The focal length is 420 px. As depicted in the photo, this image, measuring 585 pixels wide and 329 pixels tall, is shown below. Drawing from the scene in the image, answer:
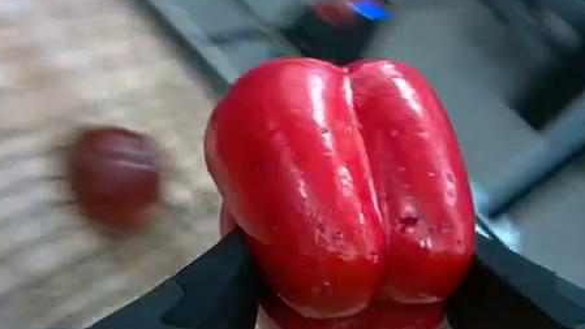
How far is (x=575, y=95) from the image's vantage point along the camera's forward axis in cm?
219.2

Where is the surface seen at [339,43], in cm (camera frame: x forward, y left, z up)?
(164.6, -18.5, 46.8)

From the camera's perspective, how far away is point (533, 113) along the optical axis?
7.820 feet

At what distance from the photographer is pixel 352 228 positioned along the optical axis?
8.3 cm

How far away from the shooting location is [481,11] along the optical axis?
2902mm

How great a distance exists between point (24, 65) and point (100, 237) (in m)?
0.194

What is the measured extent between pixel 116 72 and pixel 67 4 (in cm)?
10.9

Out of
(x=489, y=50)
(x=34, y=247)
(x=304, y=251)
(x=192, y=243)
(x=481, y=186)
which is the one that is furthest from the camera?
(x=489, y=50)

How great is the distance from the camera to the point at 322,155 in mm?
89

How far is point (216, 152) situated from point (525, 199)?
1.693 metres

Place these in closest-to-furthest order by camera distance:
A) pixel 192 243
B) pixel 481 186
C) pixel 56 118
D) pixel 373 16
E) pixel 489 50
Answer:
1. pixel 192 243
2. pixel 56 118
3. pixel 373 16
4. pixel 481 186
5. pixel 489 50

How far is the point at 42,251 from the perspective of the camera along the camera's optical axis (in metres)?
0.318

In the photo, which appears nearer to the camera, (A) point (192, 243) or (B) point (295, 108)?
(B) point (295, 108)

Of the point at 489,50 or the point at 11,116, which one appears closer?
the point at 11,116

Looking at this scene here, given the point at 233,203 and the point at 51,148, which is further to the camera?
the point at 51,148

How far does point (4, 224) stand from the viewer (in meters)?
0.321

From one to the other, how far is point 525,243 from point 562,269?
183 millimetres

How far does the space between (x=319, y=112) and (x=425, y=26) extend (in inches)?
110.87

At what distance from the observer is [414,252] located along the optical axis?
8.4 centimetres

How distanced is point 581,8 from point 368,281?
9.475 feet

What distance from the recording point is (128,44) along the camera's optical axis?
472mm

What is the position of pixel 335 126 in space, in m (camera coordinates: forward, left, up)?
(0.093, -0.010, 0.008)

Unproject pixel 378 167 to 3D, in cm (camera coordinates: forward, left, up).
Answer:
(9.1, -1.9, -0.1)
